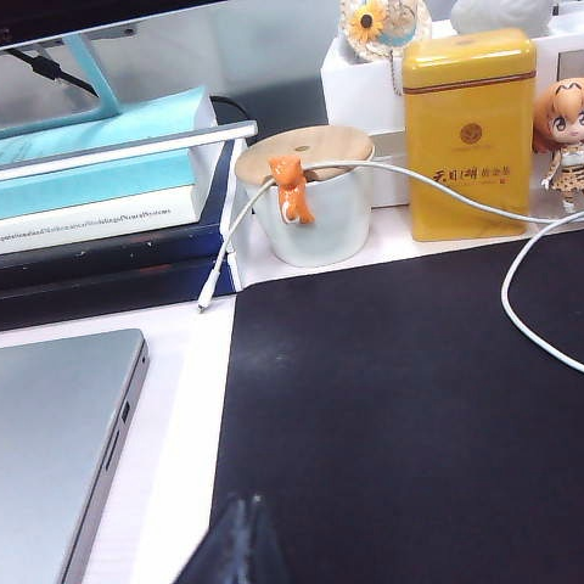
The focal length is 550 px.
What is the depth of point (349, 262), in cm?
42.0
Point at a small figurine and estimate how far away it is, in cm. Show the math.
Position in the image: (576, 116)
Edges: (576, 78), (576, 192)
Span in pixels = 192 - 78 = 114 px
Real span ~ 7.8 cm
Depth = focal length * real span / span in pixels = 550 * 7.8 / 114 = 37.6 cm
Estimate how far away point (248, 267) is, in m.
0.437
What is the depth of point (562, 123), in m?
0.385
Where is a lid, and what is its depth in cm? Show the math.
Position in the image: (439, 63)
Edges: (402, 69), (535, 50)
Span in pixels = sqrt((535 - 402)**2 + (69 - 50)**2) = 134 px
Real span ~ 8.2 cm
Depth = focal length * real span / span in pixels = 550 * 8.2 / 134 = 33.7 cm
